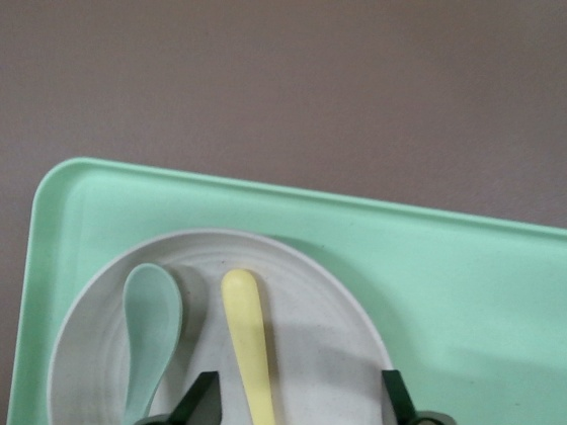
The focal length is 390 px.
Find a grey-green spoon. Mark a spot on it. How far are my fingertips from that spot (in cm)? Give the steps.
Where the fingertips would meet: pixel (300, 387), depth: about 16.4 cm
Grey-green spoon: pixel (151, 339), depth: about 22.1 cm
Ahead = object depth - fingertip depth = 22.1 - 16.4 = 5.7 cm
Right of the fingertips: about -8.9 cm
Down from the fingertips: about -0.6 cm
Straight-line distance = sqrt(ahead^2 + right^2 + down^2) = sqrt(5.7^2 + (-8.9)^2 + (-0.6)^2) = 10.6 cm
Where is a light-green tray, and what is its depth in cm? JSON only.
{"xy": [486, 293], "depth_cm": 21.1}
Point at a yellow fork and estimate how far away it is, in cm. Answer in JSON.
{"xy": [251, 345], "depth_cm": 22.0}
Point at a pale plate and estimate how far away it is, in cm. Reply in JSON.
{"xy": [324, 334], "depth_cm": 22.1}
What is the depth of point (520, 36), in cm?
20.7
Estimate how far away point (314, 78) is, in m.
0.224
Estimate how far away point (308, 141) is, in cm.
22.6
